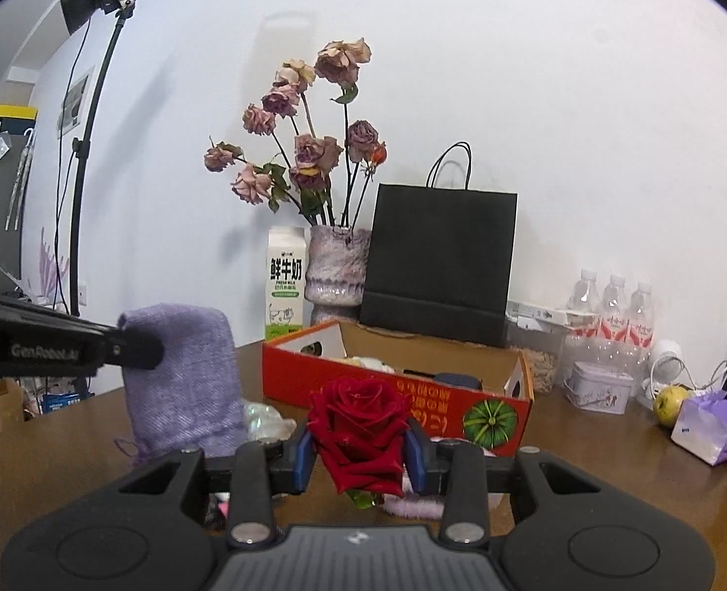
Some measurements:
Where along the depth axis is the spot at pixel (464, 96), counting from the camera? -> Roughly 66.2 centimetres
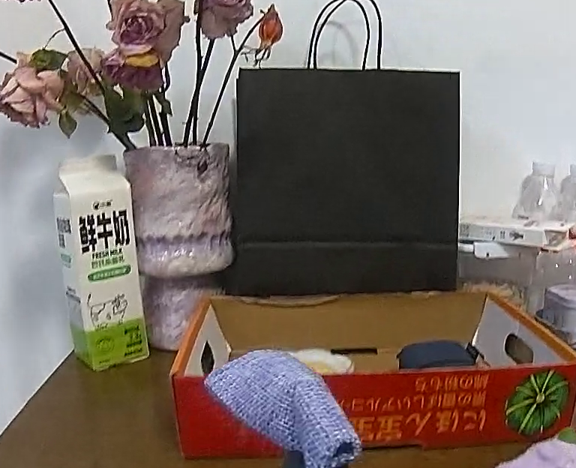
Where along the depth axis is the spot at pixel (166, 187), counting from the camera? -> Roughly 60.4 centimetres
